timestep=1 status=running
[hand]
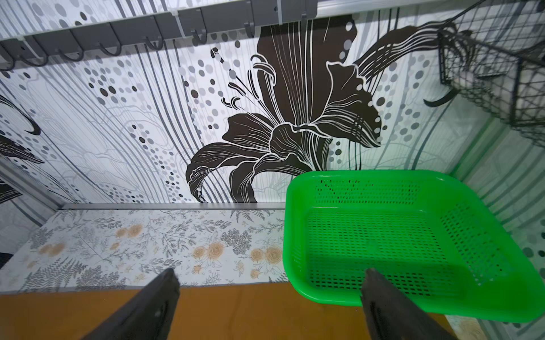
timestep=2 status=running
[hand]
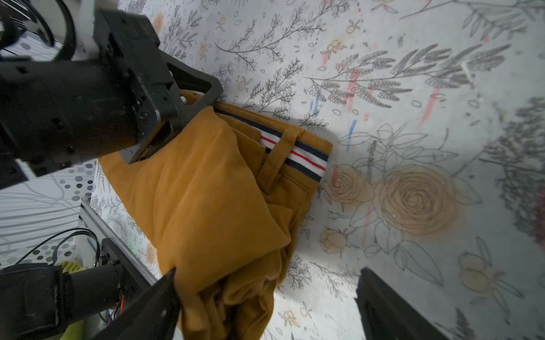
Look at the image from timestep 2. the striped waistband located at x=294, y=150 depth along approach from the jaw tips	75 mm
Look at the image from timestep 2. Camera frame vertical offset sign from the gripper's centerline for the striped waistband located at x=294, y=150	up
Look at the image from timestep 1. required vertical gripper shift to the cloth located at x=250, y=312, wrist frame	315 mm down
